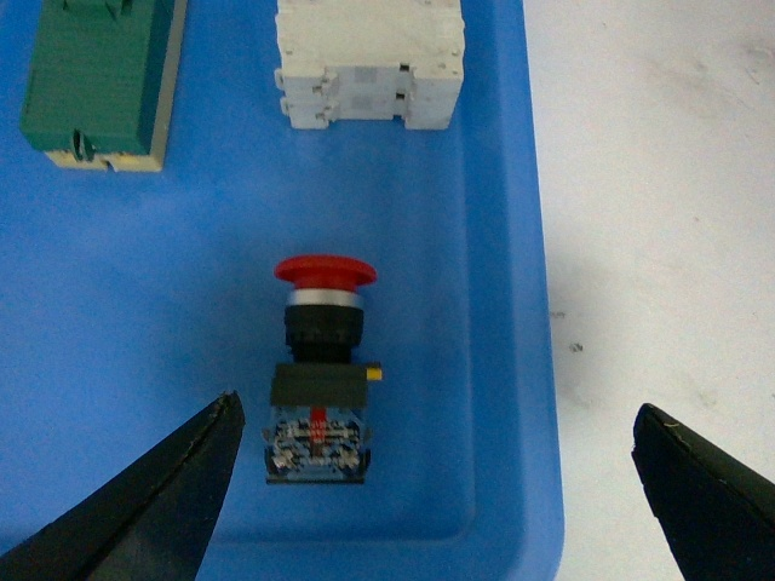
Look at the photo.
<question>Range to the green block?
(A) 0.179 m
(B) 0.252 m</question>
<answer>(A) 0.179 m</answer>
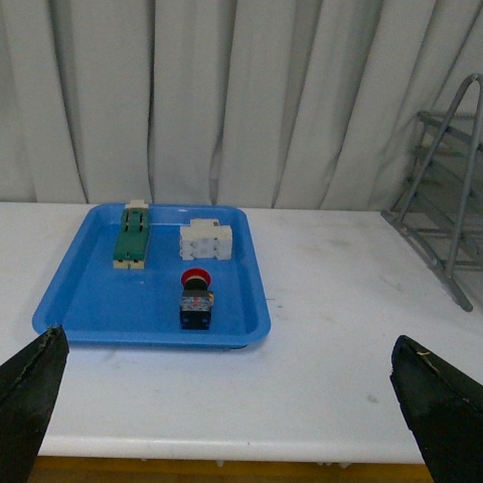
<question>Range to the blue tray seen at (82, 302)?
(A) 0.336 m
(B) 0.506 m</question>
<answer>(B) 0.506 m</answer>
